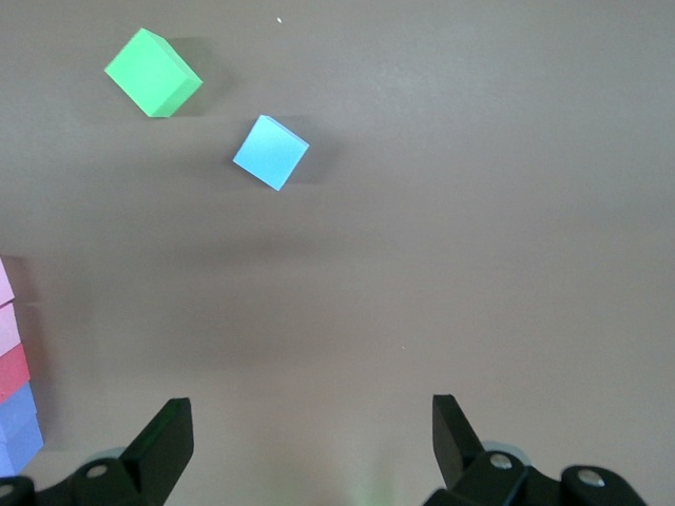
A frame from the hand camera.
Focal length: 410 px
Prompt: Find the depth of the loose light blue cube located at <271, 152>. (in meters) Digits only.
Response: 0.447

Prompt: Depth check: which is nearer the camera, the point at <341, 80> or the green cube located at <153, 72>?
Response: green cube located at <153, 72>

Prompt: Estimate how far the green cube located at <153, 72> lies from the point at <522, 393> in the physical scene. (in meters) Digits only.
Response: 0.653

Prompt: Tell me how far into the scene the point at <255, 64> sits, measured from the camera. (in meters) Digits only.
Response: 0.473

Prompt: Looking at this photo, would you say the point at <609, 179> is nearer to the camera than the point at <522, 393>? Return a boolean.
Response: true

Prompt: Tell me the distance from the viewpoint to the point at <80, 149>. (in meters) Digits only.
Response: 0.497

